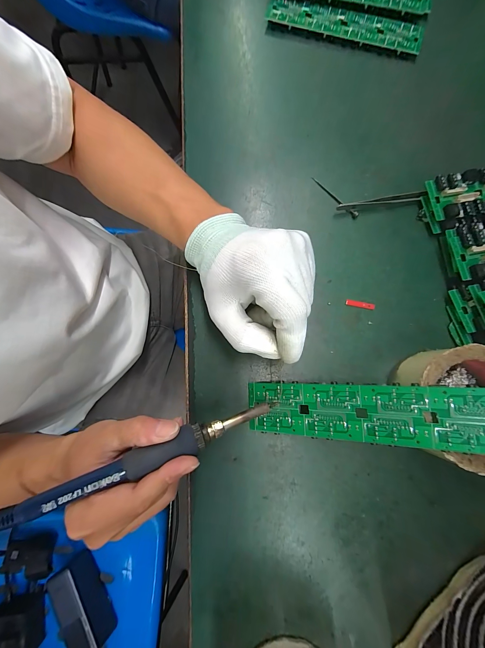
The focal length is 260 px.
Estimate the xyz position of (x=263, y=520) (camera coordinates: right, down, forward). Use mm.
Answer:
(18, 166, 220)

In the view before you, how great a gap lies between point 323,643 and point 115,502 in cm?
19.8

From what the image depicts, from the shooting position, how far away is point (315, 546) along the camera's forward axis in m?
0.22

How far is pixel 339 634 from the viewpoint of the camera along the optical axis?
0.664ft

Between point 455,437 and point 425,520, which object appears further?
point 425,520

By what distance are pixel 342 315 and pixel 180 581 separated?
99.7cm

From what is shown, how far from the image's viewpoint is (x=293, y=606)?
0.686 feet

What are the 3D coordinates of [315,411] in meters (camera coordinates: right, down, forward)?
(0.059, 0.071, 0.210)

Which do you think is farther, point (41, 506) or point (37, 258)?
point (37, 258)

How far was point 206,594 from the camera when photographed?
210 millimetres

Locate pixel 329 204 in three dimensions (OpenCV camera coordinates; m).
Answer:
(0.092, -0.125, 0.273)

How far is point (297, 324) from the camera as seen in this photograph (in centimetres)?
16.0

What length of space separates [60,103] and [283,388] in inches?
12.07

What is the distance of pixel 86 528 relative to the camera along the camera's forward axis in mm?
165

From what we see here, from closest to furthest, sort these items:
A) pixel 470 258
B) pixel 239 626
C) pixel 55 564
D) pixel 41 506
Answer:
pixel 41 506, pixel 239 626, pixel 470 258, pixel 55 564

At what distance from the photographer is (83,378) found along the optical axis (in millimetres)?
335

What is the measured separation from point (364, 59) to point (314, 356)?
0.36m

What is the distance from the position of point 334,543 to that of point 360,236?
0.28 m

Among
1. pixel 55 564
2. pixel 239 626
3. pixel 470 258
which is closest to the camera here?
pixel 239 626

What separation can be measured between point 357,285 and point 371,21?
320 millimetres

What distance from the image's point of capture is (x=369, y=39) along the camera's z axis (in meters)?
0.30

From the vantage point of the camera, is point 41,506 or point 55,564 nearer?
point 41,506

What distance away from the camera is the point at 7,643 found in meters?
0.42
